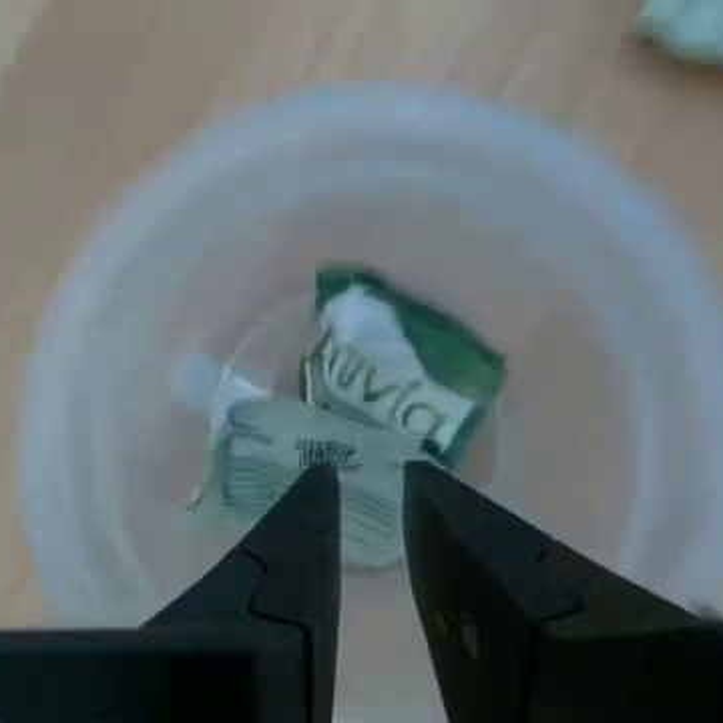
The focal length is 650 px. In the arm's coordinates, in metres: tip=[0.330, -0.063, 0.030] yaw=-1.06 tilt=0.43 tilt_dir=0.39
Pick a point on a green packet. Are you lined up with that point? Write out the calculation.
Green packet: at (400, 370)
Where the gripper would land: (344, 468)
Offset right in the picture ≈ 0.012 m
Offset up in the picture ≈ 0.021 m
Picture right, in the arm's axes = (cos(yaw), sin(yaw)) = (cos(-1.06), sin(-1.06)) = (0.489, -0.872)
Picture up, in the arm's axes = (-sin(yaw), cos(yaw)) = (0.872, 0.489)
Move = offset right × picture right + offset up × picture up = 0.012 × (0.489, -0.872) + 0.021 × (0.872, 0.489) = (0.024, 0.000) m
Target = tip + move = (0.330, -0.063) + (0.024, 0.000) = (0.354, -0.063) m
Distance to move = √(0.024² + 0.000²) = 0.024 m
Lined up (within 0.02 m)? 0.024 ≥ 0.02, so no
